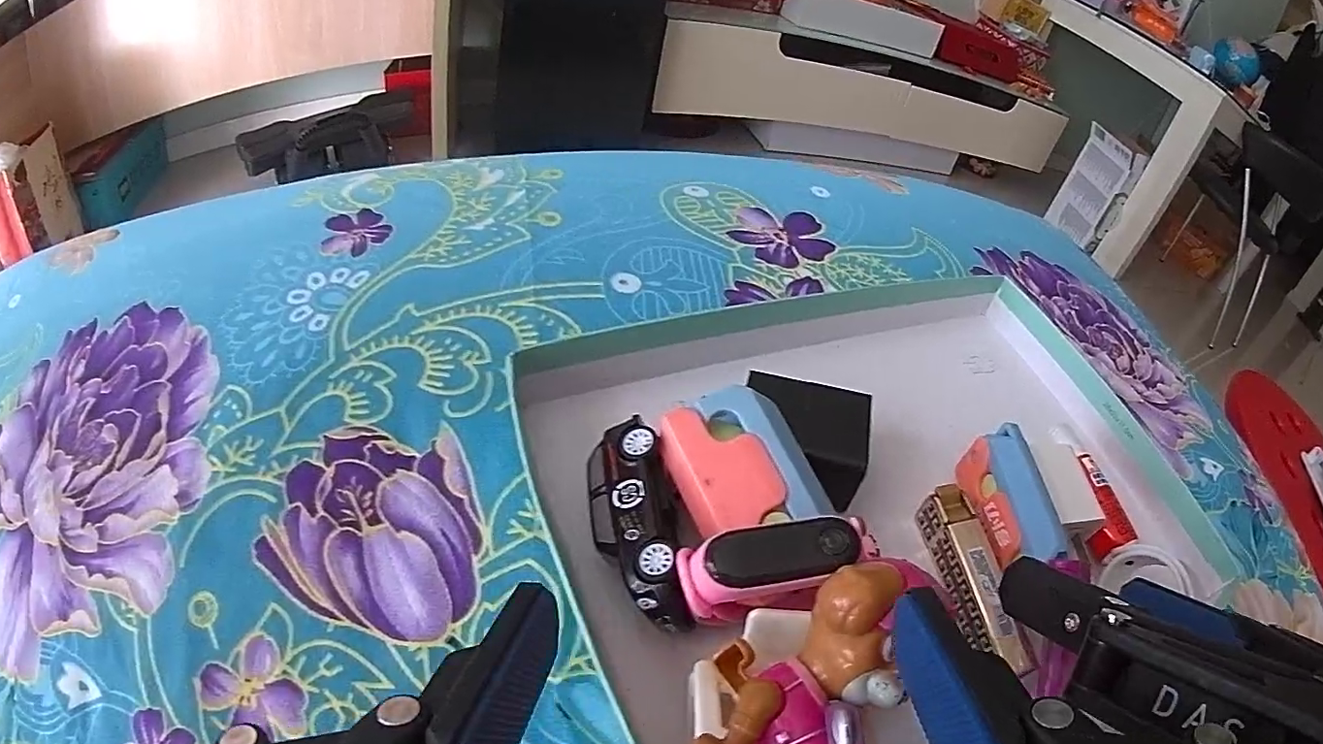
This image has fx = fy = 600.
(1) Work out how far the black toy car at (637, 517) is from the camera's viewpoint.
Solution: about 7 in
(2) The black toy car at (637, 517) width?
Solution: about 1 in
